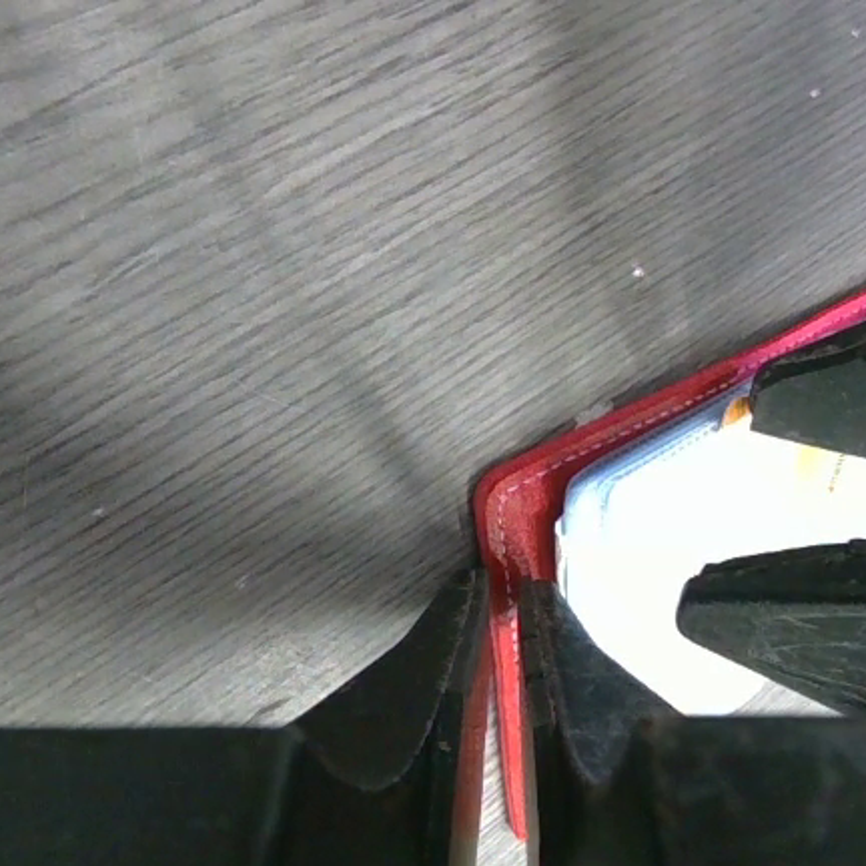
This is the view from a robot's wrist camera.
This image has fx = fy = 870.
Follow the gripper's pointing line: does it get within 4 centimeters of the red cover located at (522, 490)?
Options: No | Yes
Yes
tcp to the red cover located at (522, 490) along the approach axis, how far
0.008 meters
